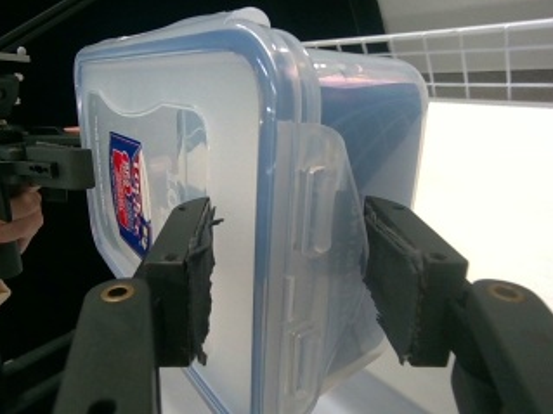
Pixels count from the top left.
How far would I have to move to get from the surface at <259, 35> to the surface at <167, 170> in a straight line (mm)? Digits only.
91
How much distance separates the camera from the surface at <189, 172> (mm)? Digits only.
131
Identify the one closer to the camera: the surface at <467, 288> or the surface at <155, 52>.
surface at <467, 288>
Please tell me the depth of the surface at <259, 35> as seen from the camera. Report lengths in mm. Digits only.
81
